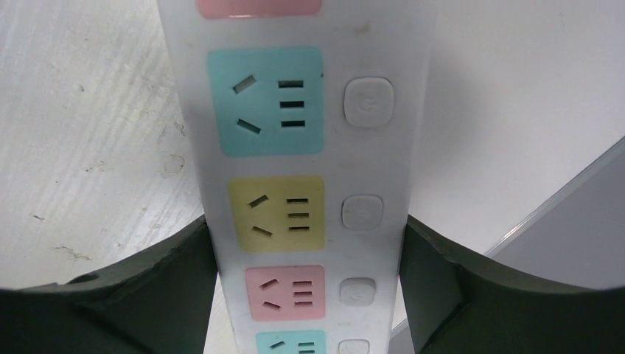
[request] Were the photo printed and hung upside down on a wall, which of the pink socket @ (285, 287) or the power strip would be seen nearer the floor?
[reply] the power strip
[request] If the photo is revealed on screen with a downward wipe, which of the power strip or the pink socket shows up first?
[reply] the power strip
